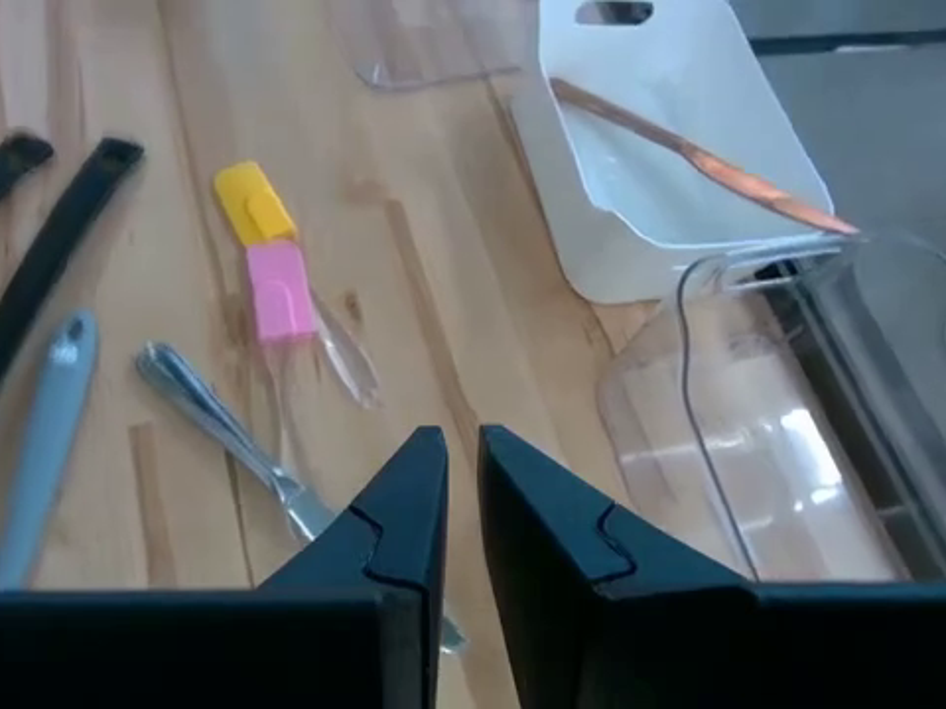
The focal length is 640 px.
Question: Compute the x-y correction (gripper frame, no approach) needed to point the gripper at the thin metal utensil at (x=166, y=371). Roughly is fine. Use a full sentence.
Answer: In the gripper frame, pointing the fingers straight at the thin metal utensil at (x=166, y=371) calls for a shift of 14 centimeters left and 7 centimeters down.

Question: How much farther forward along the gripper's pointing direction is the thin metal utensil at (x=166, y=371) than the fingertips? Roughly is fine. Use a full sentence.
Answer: Along the tool axis, the thin metal utensil at (x=166, y=371) sits beyond the tool tip by 21 centimeters.

